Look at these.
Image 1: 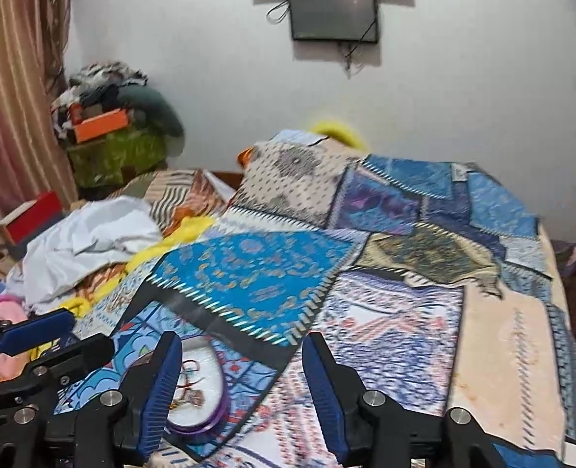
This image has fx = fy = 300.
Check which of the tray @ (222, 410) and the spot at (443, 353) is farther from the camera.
the spot at (443, 353)

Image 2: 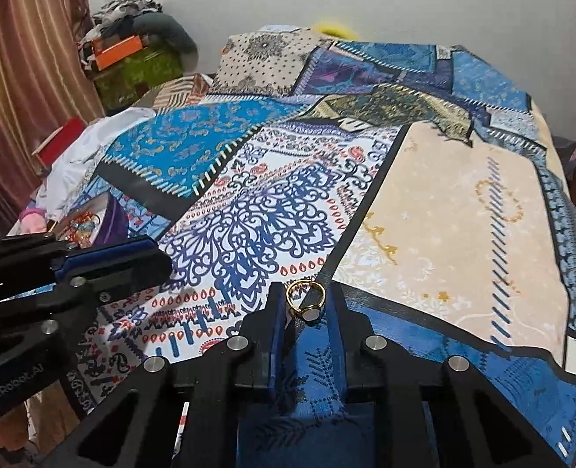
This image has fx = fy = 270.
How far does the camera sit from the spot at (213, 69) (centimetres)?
145.5 centimeters

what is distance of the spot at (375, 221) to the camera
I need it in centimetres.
15.7 centimeters

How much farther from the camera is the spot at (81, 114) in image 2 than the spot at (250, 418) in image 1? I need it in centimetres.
101.5 centimeters

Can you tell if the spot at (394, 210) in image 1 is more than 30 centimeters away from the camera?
yep

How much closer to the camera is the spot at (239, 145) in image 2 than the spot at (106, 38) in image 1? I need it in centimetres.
111.5 centimeters

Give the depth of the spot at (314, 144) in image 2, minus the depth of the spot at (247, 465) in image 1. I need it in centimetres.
11.0 centimeters

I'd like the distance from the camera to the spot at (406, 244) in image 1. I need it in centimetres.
47.3 centimeters

